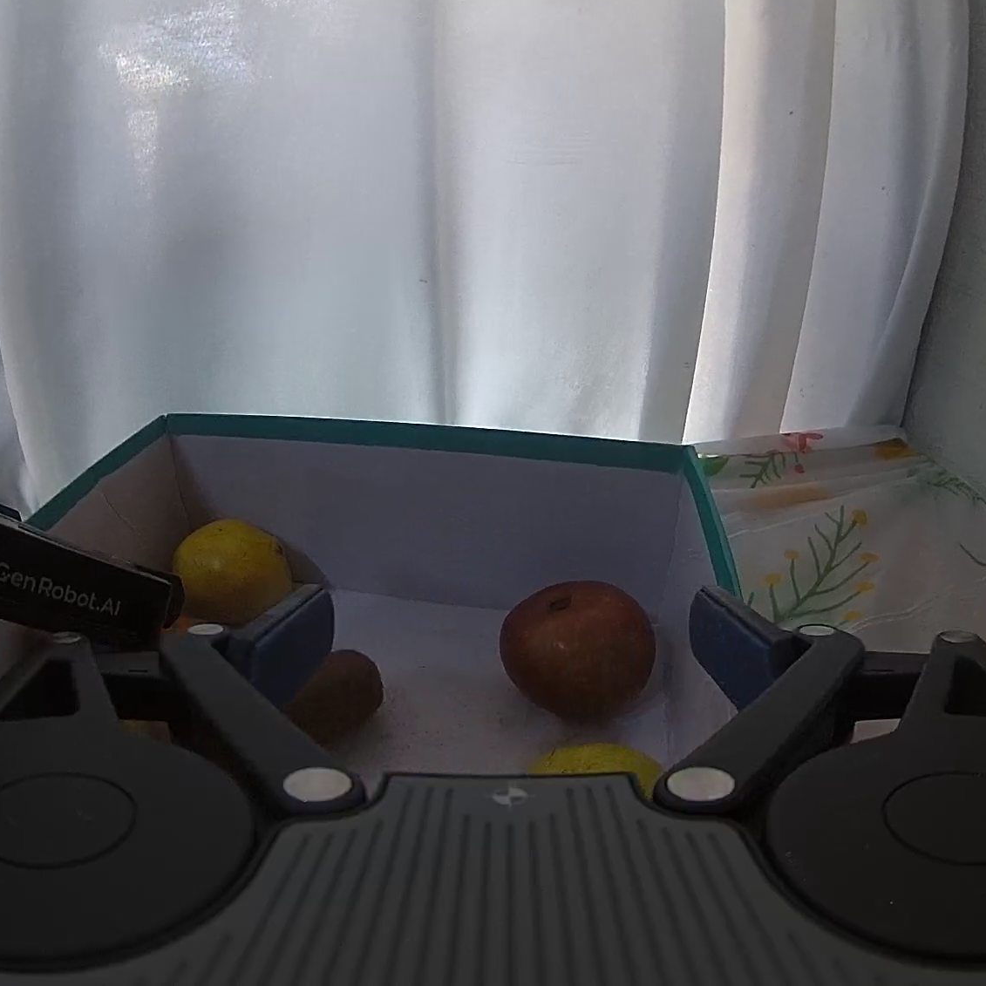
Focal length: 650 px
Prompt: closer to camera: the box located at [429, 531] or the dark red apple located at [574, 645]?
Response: dark red apple

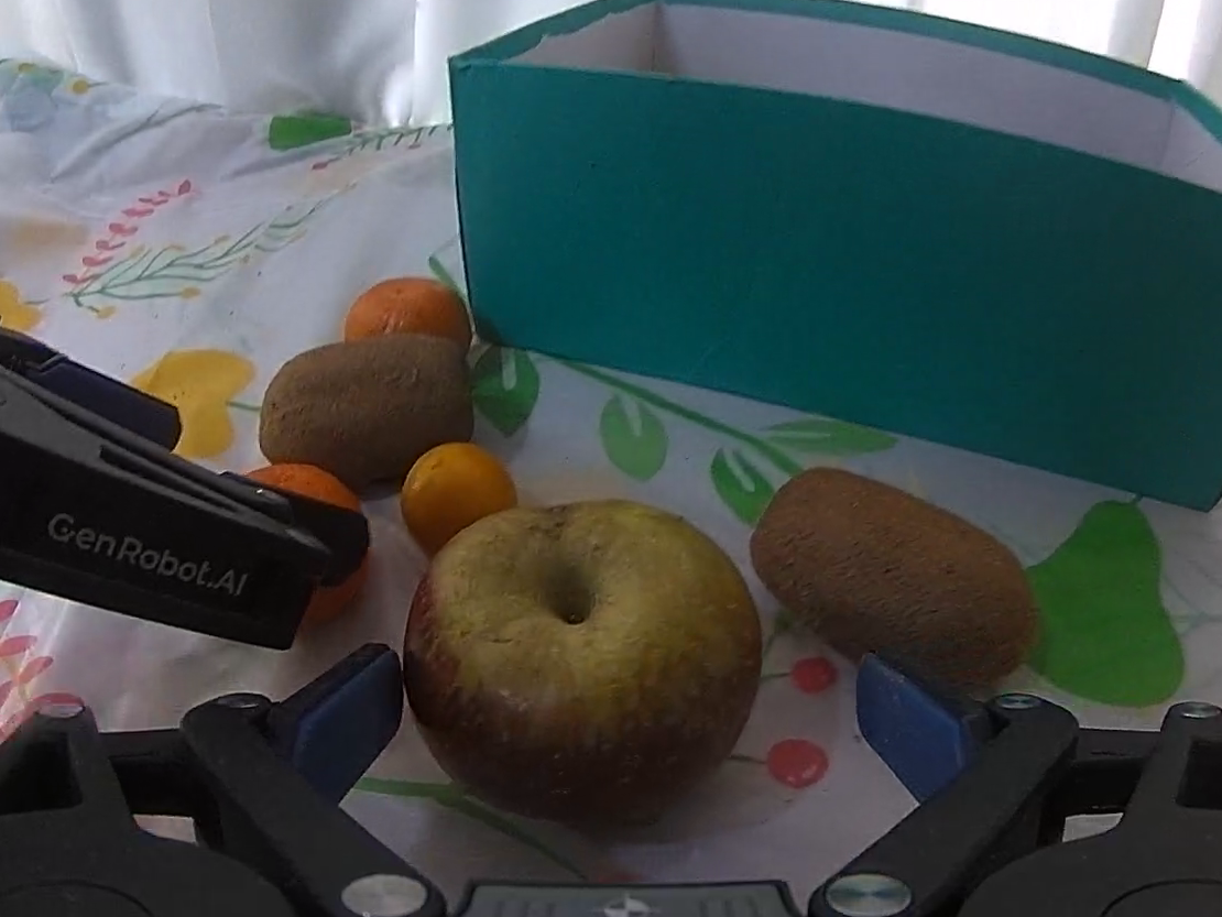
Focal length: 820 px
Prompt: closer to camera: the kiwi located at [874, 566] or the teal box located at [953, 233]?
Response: kiwi

